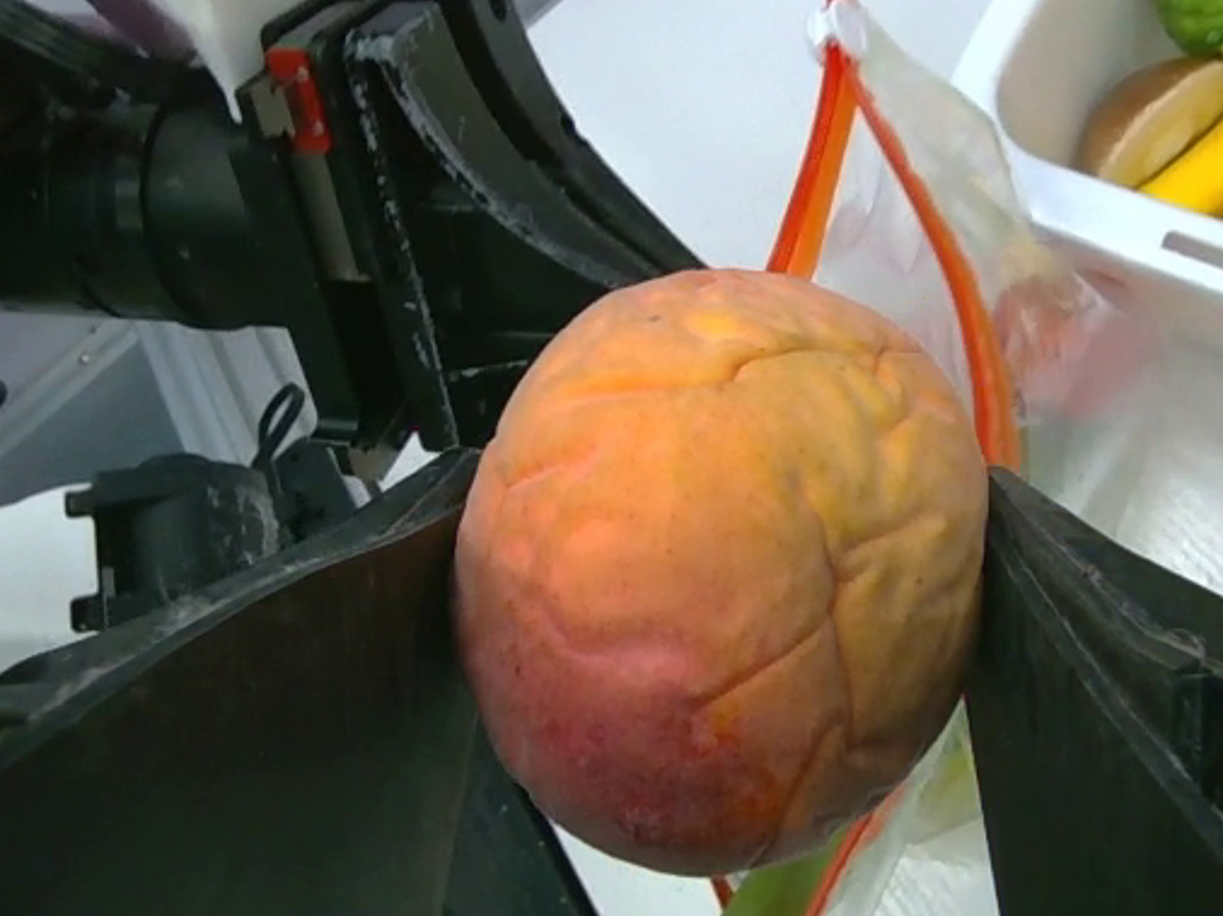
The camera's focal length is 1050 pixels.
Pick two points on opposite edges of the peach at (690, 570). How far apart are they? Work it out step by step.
Physical span ≈ 5.4 cm
Edge pixels: (458, 552), (979, 594)
Span in the image = sqrt((979 - 458)^2 + (594 - 552)^2) = 523 px
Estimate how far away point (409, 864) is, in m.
0.105
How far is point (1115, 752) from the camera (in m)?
0.080
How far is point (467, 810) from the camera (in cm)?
48.1
